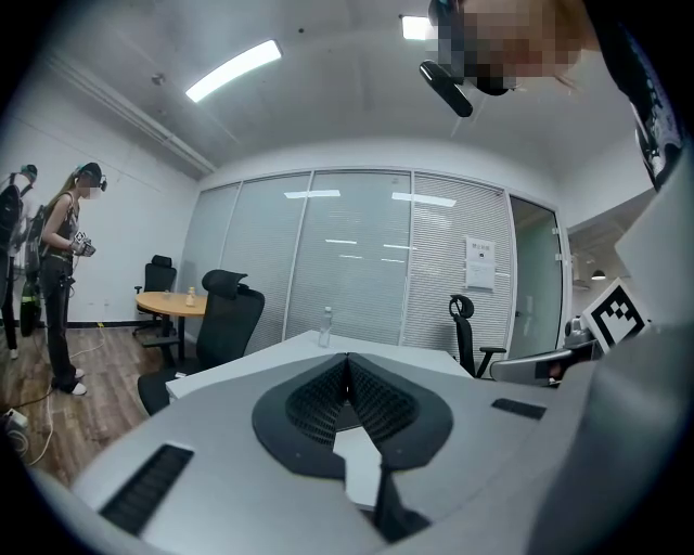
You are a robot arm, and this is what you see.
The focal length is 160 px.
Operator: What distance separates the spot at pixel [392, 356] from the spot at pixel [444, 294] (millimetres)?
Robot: About 808mm, straight-line.
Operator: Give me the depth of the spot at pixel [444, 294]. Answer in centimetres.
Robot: Maybe 130.3cm.
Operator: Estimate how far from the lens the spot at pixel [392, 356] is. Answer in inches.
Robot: Approximately 33.4in.
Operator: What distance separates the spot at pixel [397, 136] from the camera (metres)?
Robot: I'd say 1.609m.
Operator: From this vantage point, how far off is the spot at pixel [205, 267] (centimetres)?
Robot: I'd say 187.9cm.
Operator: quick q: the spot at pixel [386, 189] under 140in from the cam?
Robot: yes
